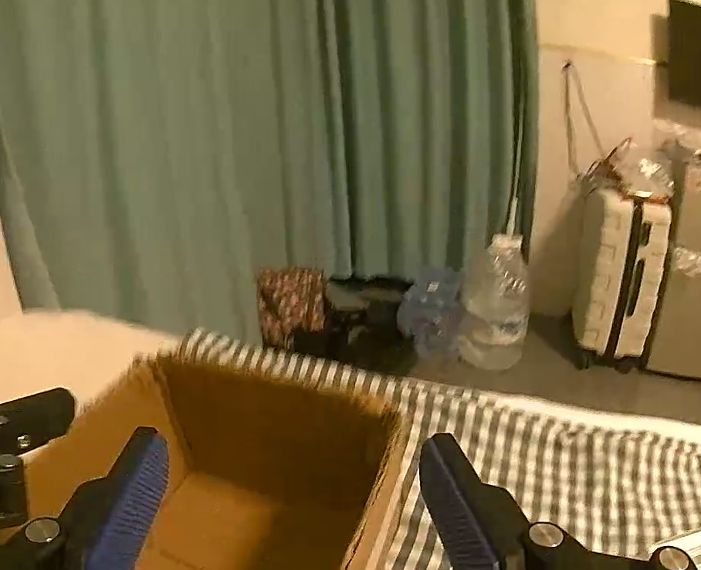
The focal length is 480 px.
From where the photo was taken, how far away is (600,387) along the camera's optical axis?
1491mm

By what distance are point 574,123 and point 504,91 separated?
1.032 ft

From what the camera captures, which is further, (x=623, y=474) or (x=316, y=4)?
(x=316, y=4)

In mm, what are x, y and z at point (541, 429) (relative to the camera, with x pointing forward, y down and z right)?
(446, 143, 199)

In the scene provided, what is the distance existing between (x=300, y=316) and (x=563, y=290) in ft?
3.75

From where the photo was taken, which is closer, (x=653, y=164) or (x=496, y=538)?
(x=496, y=538)

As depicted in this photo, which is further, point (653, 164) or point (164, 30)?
point (653, 164)

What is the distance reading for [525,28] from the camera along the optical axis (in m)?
1.62

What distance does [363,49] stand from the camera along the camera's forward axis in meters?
1.91

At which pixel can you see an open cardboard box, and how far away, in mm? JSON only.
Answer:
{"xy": [358, 537], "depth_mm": 215}

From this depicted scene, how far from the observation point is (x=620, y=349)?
5.075ft

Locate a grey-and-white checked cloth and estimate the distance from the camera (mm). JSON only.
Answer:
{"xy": [682, 490], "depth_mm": 357}

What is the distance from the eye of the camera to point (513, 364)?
5.299ft

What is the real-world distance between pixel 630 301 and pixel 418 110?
45.24 inches

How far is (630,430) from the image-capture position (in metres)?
0.43

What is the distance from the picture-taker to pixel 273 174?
1.76 m

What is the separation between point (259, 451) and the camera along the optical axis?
0.38 metres

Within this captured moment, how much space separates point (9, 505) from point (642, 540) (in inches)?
17.91

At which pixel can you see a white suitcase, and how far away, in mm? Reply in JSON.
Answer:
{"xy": [619, 275], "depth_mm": 1450}

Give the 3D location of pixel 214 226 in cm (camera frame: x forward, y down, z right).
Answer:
(134.7, -17.4, -39.5)
